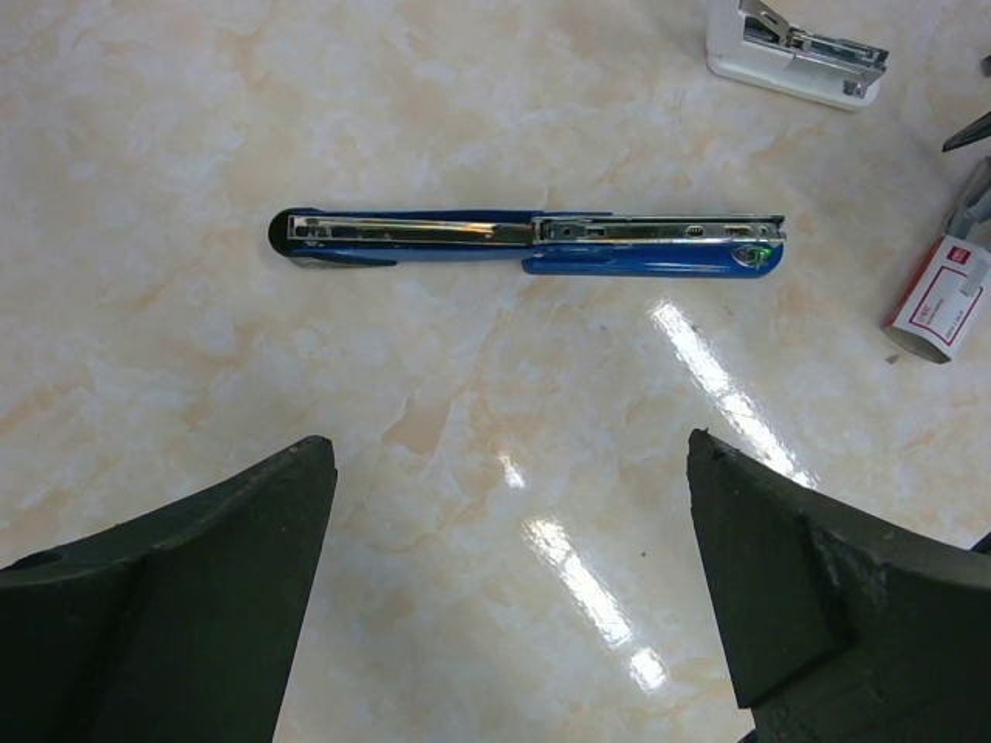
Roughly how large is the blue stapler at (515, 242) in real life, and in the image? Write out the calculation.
Physical span ~ 28.0 cm
Edge pixels: (269, 238), (782, 247)
Span in pixels = sqrt((782 - 269)**2 + (247 - 238)**2) = 513 px
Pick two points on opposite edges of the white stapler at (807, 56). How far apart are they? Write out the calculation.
Physical span ~ 10.5 cm
Edge pixels: (708, 29), (880, 76)
Span in pixels = sqrt((880 - 708)**2 + (76 - 29)**2) = 178 px
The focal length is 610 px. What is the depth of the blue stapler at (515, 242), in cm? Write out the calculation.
Distance from the camera = focal length * physical span / span in pixels = 610 * 28.0 / 513 = 33.3 cm
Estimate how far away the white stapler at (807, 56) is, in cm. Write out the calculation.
Distance from the camera = focal length * physical span / span in pixels = 610 * 10.5 / 178 = 36.0 cm
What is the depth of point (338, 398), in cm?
33.8
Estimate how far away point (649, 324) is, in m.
0.35
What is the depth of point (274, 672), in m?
0.11
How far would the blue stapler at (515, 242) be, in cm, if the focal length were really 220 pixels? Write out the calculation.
Distance from the camera = focal length * physical span / span in pixels = 220 * 28.0 / 513 = 12.0 cm
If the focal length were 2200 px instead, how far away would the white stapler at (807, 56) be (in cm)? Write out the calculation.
Distance from the camera = focal length * physical span / span in pixels = 2200 * 10.5 / 178 = 129.8 cm
